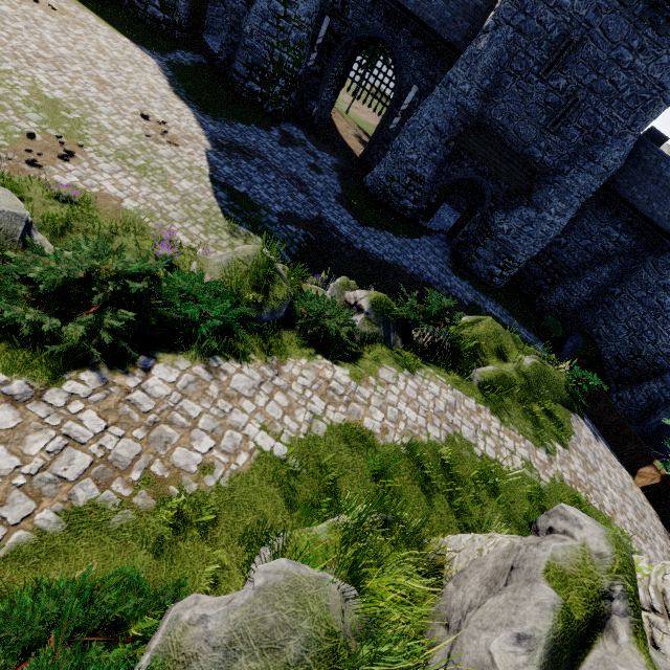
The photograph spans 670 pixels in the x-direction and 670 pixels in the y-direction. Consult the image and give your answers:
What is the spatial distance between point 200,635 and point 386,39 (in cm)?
2833

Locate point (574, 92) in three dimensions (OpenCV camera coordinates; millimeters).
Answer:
(12418, -12581, 17391)

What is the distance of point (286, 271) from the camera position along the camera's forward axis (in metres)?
9.81

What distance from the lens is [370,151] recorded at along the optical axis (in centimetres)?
2522

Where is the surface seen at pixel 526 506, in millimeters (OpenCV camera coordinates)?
(4816, 4315, 8445)

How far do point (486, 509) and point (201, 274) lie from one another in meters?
8.22

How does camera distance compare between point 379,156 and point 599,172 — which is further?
point 379,156

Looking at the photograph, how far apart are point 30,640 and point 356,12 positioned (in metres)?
29.3

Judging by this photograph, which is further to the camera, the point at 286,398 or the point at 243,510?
the point at 286,398

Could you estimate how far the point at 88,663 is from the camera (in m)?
2.94

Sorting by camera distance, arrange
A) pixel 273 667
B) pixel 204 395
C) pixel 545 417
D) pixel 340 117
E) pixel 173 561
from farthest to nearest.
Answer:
pixel 340 117 → pixel 545 417 → pixel 204 395 → pixel 173 561 → pixel 273 667

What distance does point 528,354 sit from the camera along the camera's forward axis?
13.5m

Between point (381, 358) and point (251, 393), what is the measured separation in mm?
4112

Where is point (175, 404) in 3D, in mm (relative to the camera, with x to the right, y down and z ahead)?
(-2593, 1131, 5441)

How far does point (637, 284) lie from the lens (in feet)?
69.1

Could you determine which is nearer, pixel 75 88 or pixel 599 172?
pixel 75 88

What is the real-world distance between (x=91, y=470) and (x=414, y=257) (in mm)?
18446

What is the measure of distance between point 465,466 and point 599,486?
20.1 ft

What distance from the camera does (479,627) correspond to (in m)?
3.07

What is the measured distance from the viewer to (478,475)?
27.2ft

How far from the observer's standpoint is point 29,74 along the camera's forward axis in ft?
40.6

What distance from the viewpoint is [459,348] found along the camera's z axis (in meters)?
10.9

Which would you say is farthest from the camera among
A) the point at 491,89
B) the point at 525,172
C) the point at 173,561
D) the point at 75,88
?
the point at 525,172
